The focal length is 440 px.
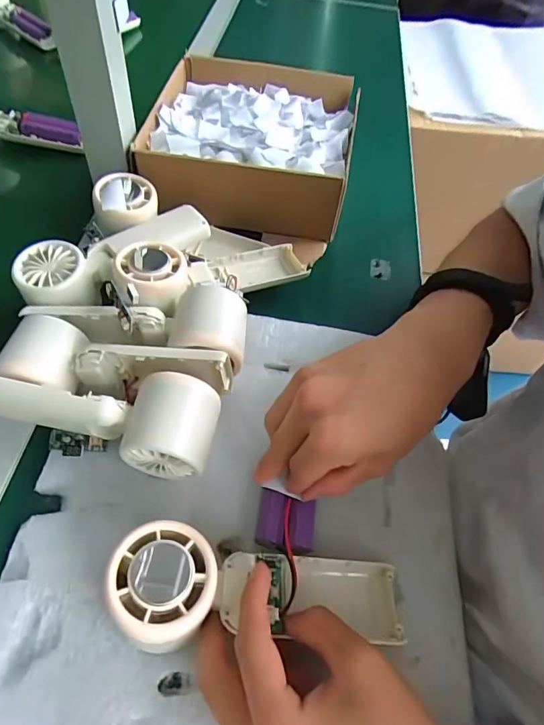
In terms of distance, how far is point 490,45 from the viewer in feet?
3.345

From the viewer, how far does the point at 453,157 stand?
2.795 feet

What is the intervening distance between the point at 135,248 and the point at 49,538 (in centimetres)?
21.7

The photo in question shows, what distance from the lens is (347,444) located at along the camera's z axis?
0.222 m

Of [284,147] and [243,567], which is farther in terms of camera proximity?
[284,147]

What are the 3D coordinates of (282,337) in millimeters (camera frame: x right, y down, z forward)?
(8, -22, 376)

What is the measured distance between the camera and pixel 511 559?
269 millimetres

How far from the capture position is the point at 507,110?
3.438ft

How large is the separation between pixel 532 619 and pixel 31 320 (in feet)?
1.166

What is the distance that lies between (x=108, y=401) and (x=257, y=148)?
0.278 m

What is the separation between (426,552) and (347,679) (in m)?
0.115

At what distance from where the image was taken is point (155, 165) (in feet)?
1.338

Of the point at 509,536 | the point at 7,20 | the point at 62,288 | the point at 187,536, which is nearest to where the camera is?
the point at 187,536

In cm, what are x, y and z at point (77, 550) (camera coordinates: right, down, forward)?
(-12.1, 11.6, 26.7)

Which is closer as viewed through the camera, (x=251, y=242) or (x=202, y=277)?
(x=202, y=277)

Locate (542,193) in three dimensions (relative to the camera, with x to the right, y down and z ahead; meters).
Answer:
(0.197, -0.124, 0.338)

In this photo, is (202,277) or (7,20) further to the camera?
(7,20)

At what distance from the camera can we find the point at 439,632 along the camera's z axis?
0.267 meters

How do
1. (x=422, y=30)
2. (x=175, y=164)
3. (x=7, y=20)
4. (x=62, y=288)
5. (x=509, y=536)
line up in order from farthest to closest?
(x=422, y=30) > (x=7, y=20) > (x=175, y=164) > (x=62, y=288) > (x=509, y=536)

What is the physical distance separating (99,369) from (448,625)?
0.900 ft

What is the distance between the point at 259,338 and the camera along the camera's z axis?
1.211 feet

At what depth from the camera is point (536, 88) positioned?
1046mm

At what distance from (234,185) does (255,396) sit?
208 millimetres
